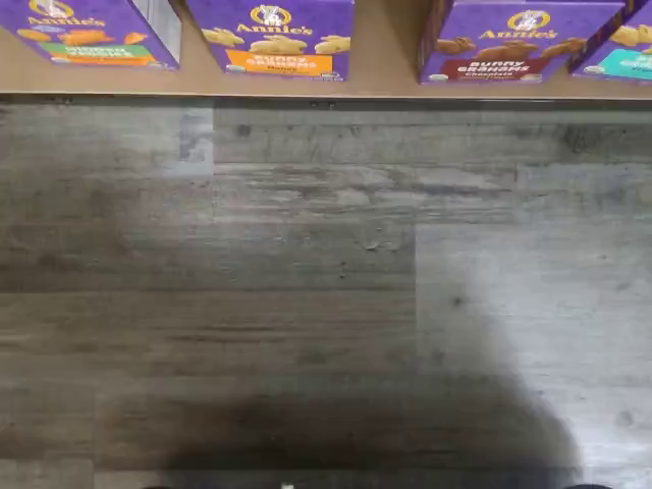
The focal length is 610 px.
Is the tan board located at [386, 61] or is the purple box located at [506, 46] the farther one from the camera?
the tan board
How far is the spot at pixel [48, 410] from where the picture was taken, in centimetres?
73.9 centimetres
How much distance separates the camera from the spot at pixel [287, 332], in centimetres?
74.4 centimetres
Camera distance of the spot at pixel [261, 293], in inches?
29.3 inches
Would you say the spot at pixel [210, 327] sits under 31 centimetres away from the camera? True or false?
false
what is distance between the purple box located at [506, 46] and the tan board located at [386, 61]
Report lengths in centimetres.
15.6 centimetres
